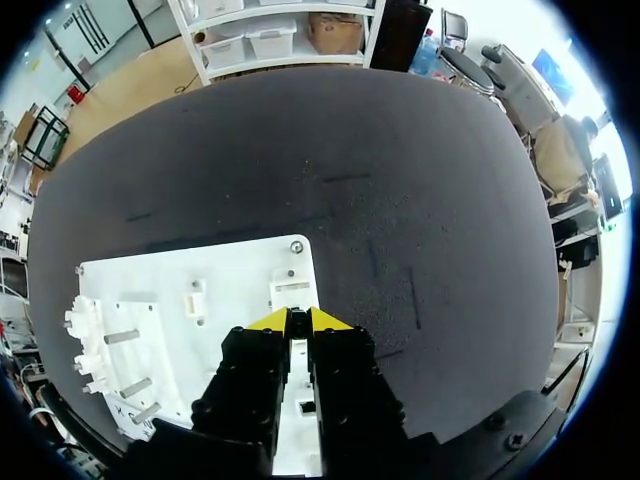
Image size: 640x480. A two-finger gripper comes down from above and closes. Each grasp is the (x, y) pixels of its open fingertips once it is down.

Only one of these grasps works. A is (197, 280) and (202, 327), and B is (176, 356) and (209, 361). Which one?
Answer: A

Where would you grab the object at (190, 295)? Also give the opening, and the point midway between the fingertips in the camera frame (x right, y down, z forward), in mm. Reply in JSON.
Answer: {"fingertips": [[181, 304], [216, 306]], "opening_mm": 34, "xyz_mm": [-86, 56, 143]}

